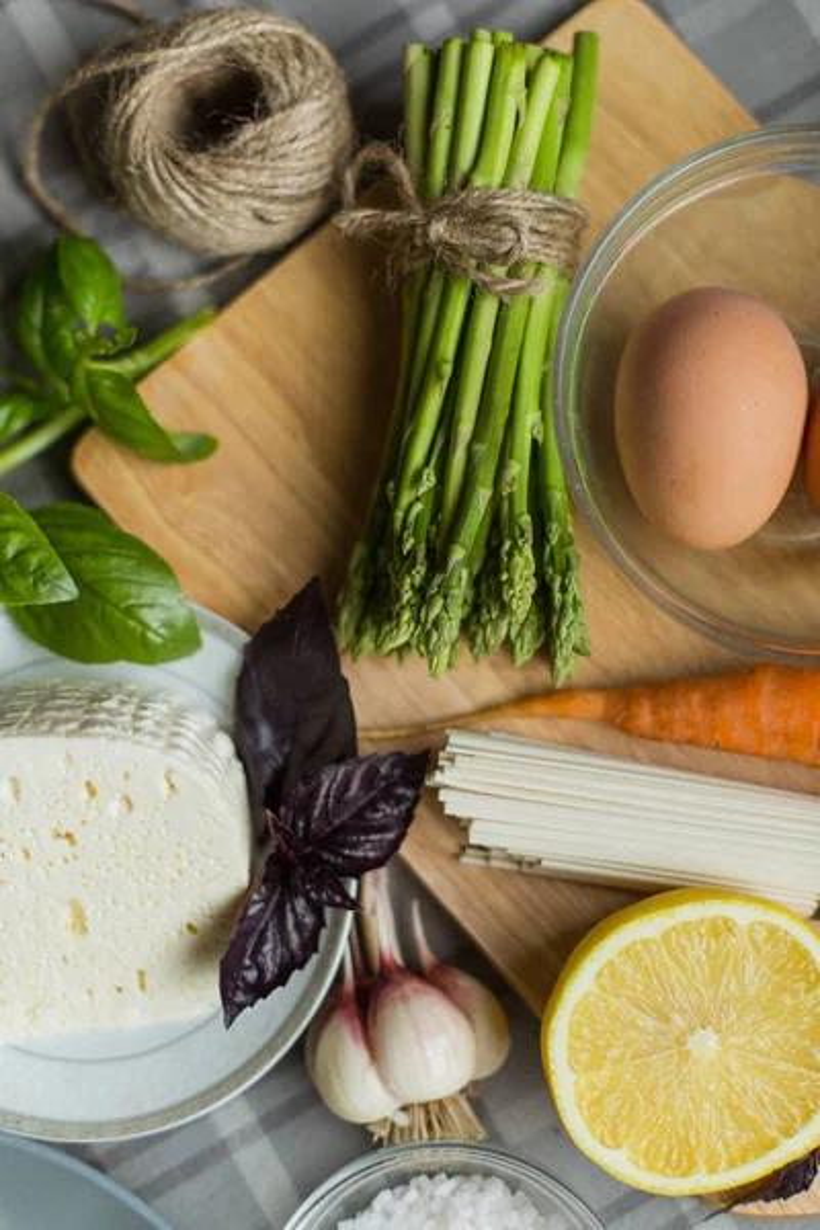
I'd like to know the width of the garlic bulb seen at [404, 1036].
Answer: Around 0.049 m, I'd say.
What's the end-to-end length of the bundle of asparagus?
Answer: It's 0.149 m long.
The brown egg seen at [710, 415] less wide than 0.03 m? Reply YES or NO.
Answer: NO
length the twine string seen at [464, 226] please
Answer: It's about 0.056 m long.
Length of the garlic root (longest side)?
Answer: It measures roughly 0.027 m.
